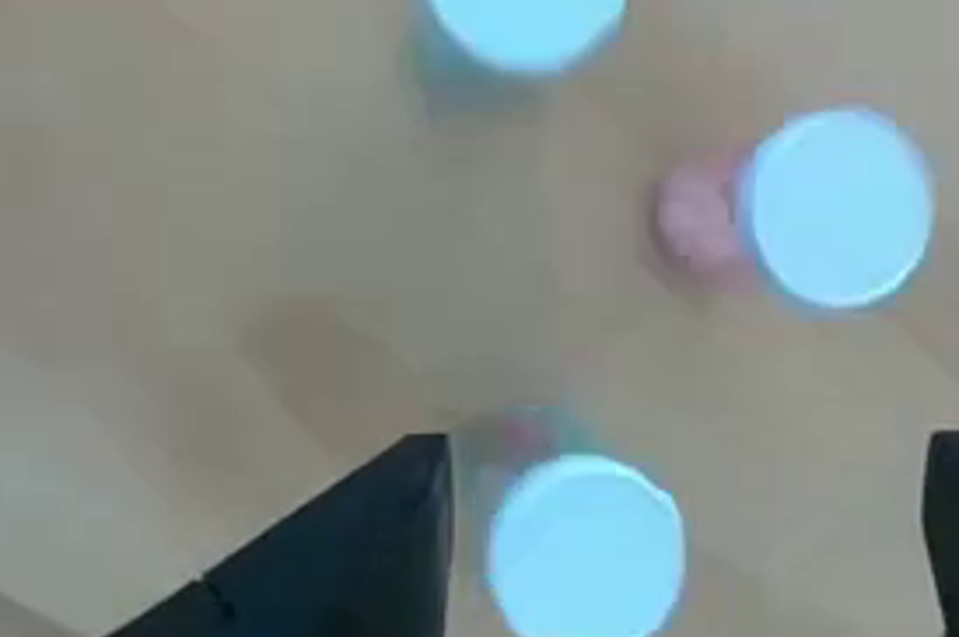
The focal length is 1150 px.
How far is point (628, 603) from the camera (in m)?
0.141
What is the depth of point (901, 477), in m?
0.211
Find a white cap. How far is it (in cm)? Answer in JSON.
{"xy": [589, 530], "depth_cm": 14.0}
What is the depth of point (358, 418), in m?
0.192
